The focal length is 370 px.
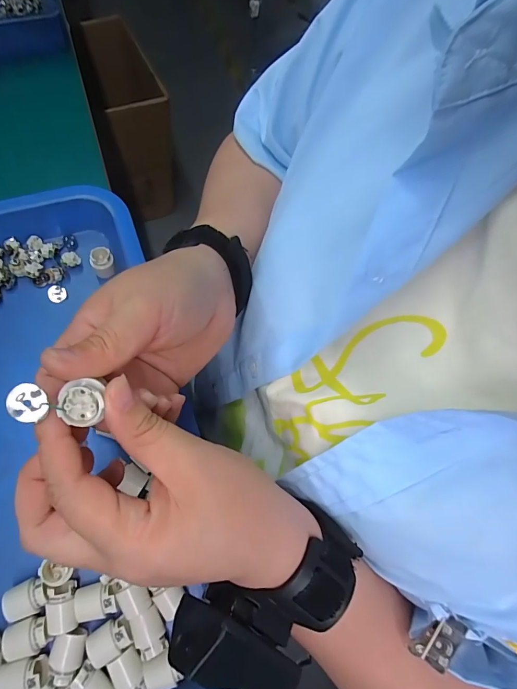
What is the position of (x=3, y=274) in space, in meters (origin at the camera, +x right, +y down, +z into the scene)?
(-0.245, -0.065, 0.317)

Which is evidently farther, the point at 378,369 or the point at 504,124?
the point at 378,369

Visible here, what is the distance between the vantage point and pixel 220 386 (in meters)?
0.30

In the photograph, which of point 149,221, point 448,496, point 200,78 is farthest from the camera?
point 200,78

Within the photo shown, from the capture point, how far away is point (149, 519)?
138 mm

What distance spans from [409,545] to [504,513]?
42mm

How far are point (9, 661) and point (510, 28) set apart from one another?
39.2 centimetres

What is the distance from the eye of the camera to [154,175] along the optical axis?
1.14 m

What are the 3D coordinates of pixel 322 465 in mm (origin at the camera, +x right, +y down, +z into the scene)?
(28, 61, 188)

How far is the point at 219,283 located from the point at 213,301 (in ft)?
0.04

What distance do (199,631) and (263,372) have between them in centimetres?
13.3

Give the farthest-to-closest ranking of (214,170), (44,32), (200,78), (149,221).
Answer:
(200,78)
(149,221)
(44,32)
(214,170)

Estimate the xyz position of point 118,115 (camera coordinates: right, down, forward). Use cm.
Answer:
(-37.6, -58.8, 92.1)

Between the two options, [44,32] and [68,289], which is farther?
[44,32]

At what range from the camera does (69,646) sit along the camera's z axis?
216 millimetres

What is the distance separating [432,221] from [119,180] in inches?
44.40

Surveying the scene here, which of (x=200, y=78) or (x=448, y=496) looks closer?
(x=448, y=496)

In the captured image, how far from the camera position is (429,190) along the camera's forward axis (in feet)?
0.54

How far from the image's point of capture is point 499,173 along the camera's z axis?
0.512 feet

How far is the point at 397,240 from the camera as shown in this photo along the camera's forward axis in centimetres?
16.9

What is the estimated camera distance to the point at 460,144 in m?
0.16

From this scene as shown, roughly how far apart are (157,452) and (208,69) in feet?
6.64

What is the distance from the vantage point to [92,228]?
362 mm
